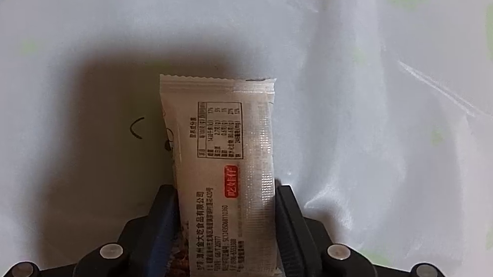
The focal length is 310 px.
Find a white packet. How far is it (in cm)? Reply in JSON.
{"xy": [217, 121], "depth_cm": 11.7}
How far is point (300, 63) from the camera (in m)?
0.140
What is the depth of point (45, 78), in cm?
13.5
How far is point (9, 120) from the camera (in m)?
0.127
